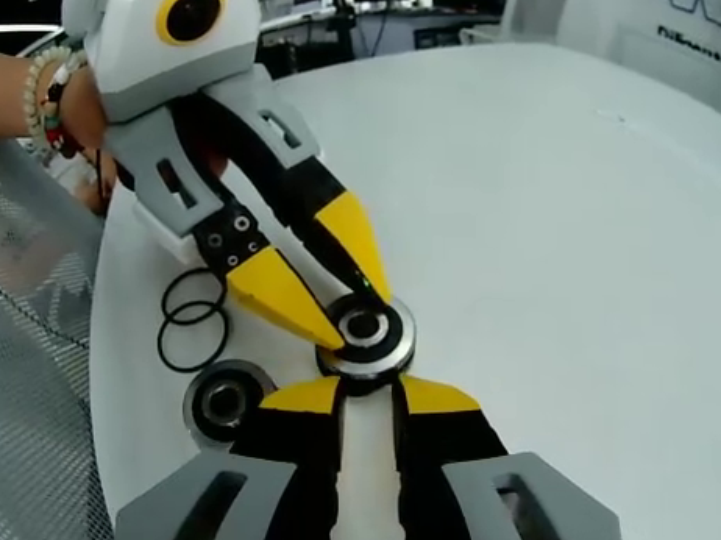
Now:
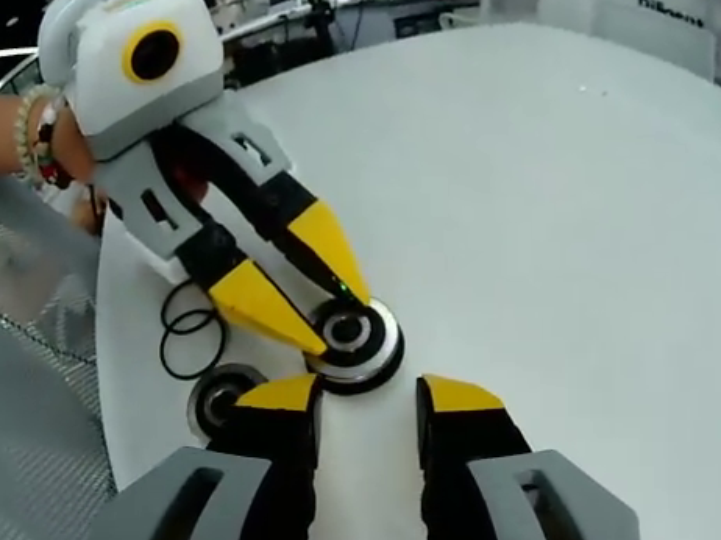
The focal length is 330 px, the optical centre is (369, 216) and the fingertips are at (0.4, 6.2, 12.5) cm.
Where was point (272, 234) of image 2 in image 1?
[293, 222]
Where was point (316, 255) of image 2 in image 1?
[341, 247]
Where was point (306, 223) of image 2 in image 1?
[334, 213]
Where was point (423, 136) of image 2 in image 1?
[446, 144]
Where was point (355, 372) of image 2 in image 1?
[369, 369]
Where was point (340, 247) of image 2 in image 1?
[367, 241]
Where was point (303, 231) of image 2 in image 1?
[330, 221]
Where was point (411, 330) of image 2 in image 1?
[426, 331]
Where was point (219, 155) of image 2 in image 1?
[245, 131]
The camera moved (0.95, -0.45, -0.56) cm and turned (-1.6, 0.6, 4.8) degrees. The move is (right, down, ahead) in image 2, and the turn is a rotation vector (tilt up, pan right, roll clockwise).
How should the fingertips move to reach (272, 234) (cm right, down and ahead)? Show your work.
In image 1: (293, 222)
Lens distortion: too large to triangulate
Depth ≈ 14.3 cm
Right of the camera = (x − centre x) × depth / focal length = (272 − 369) × 14.3 / 330 = -4.2 cm
Down from the camera = (y − centre y) × depth / focal length = (234 − 216) × 14.3 / 330 = 0.8 cm
Offset = (right, down, depth) − fingertips = (-4.2, 0.8, 14.3) − (0.4, 6.2, 12.5) = (-4.6, -5.4, 1.8) cm
Would closing now pinch that exact spot? no
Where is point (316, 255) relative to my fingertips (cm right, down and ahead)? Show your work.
In image 1: (341, 247)
Lens distortion: too large to triangulate
Depth ≈ 13.5 cm
Right of the camera = (x − centre x) × depth / focal length = (316 − 369) × 13.5 / 330 = -2.2 cm
Down from the camera = (y − centre y) × depth / focal length = (255 − 216) × 13.5 / 330 = 1.6 cm
Offset = (right, down, depth) − fingertips = (-2.2, 1.6, 13.5) − (0.4, 6.2, 12.5) = (-2.6, -4.6, 1.0) cm
Would closing now pinch that exact spot? no
